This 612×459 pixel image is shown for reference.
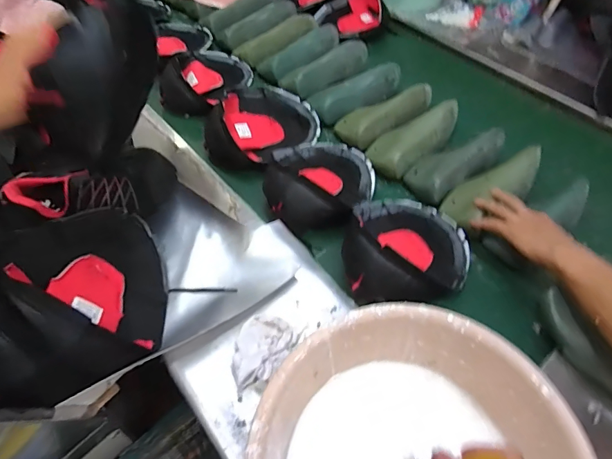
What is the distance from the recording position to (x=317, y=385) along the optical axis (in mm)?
468

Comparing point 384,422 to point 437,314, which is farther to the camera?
point 384,422

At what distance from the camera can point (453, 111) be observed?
846 mm

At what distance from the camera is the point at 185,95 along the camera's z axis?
3.024ft

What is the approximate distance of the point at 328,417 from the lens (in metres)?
0.52

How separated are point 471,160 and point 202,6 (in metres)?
0.93

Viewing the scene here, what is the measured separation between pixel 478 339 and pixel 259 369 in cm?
26.3

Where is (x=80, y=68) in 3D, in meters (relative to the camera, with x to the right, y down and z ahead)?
(-0.216, -0.155, 0.399)

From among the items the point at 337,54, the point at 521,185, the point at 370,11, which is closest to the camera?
the point at 521,185

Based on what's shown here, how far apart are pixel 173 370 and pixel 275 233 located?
259 millimetres

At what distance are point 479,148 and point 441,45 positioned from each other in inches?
23.16

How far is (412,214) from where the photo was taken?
71.8 cm

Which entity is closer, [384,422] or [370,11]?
[384,422]

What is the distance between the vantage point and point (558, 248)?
0.57 meters

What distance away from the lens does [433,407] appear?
1.598 ft

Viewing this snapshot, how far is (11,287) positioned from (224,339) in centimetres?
25.2

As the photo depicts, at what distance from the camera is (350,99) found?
0.92 metres

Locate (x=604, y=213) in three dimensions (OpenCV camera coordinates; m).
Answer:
(0.570, -0.031, 0.760)

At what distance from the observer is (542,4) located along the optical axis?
1.30 m

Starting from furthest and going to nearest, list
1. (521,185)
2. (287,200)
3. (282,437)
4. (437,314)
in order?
(521,185)
(287,200)
(437,314)
(282,437)

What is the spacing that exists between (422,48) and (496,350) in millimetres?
1021

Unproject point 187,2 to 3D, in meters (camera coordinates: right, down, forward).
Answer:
(-0.355, -0.684, 1.242)
